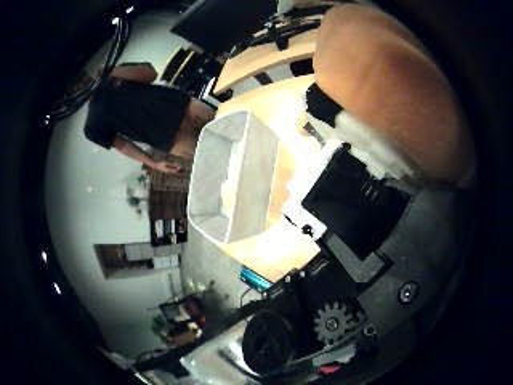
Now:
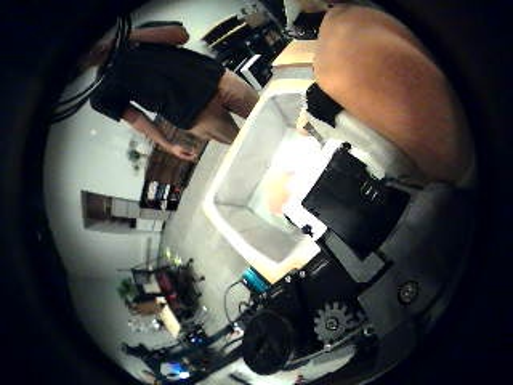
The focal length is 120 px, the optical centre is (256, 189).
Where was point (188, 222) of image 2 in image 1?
[200, 247]
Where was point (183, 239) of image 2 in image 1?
[200, 265]
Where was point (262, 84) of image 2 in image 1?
[223, 100]
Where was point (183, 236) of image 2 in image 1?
[199, 262]
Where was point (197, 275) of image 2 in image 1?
[221, 294]
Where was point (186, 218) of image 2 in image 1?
[198, 245]
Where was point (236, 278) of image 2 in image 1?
hidden
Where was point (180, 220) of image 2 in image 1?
[192, 248]
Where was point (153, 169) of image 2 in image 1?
[154, 209]
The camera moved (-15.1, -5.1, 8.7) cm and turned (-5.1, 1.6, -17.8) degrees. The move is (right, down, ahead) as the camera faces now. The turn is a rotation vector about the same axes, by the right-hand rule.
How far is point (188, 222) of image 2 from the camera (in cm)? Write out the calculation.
In image 1: (200, 247)
Lens distortion: too large to triangulate
Estimated depth ≈ 196.7 cm
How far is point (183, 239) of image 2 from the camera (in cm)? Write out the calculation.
In image 1: (200, 265)
Lens distortion: too large to triangulate
Estimated depth ≈ 198.7 cm
